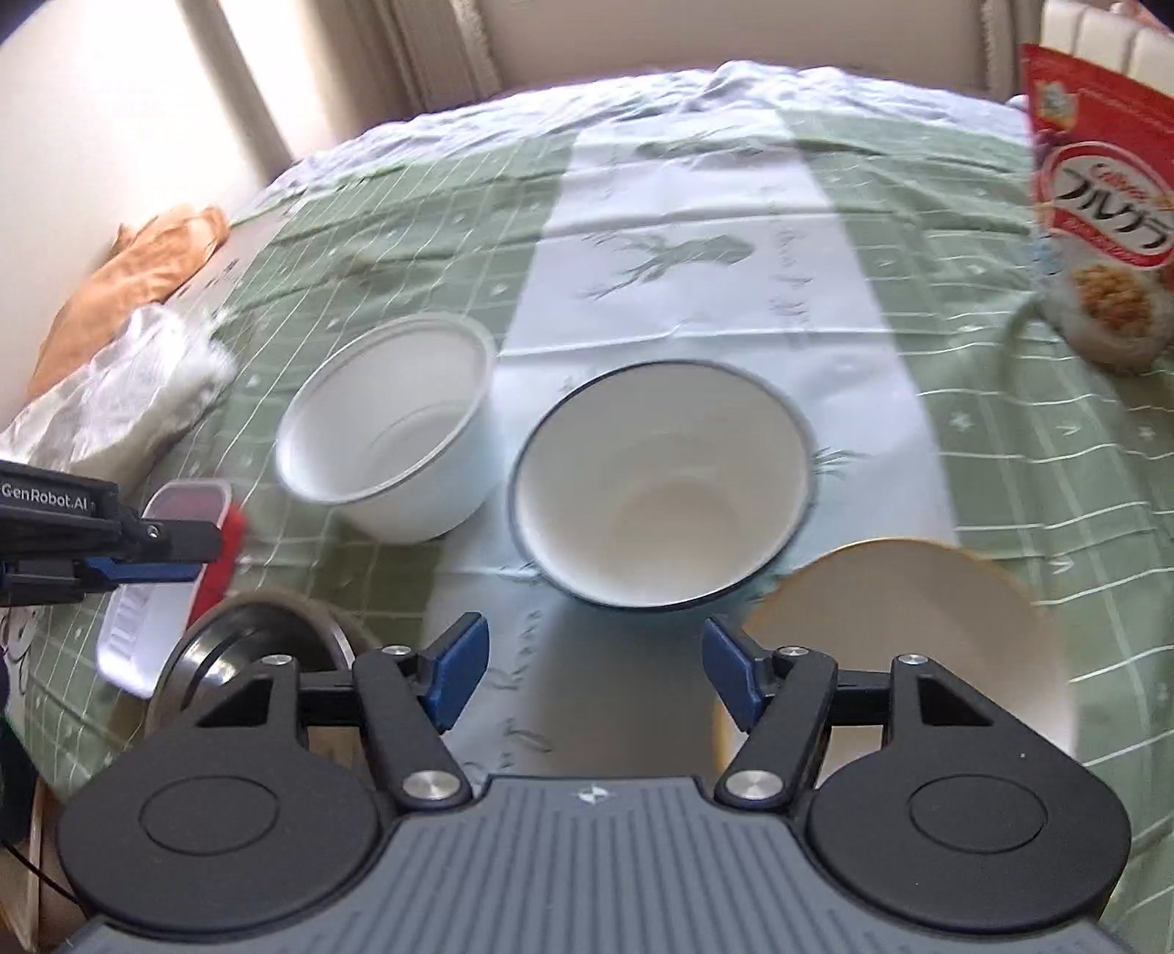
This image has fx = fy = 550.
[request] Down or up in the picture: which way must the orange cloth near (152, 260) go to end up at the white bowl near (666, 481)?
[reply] down
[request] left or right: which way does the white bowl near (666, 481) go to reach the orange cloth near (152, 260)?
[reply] left
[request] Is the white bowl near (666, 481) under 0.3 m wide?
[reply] yes
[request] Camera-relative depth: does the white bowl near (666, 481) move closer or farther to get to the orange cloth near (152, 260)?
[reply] farther
